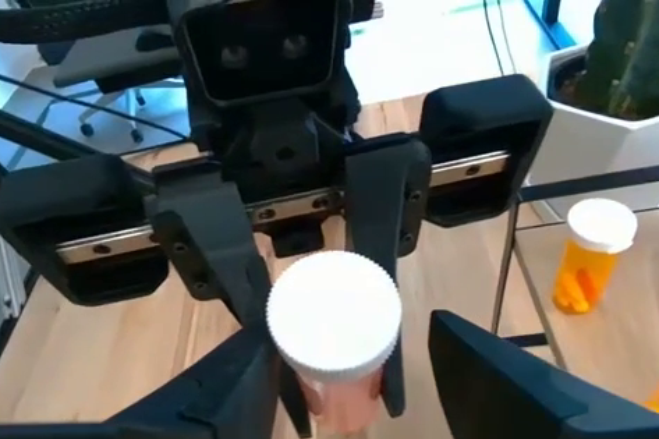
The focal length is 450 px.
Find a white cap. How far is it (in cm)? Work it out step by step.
Position in the image: (333, 300)
Opposite edges: (268, 317), (400, 317)
Apparent size = 400 − 268 = 132 px
Physical size ≈ 2.9 cm
Depth = focal length × physical size / apparent size = 450 × 2.9 / 132 = 9.9 cm
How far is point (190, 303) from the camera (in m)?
0.497
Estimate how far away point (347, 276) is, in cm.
10.1
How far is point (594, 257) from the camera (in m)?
0.203
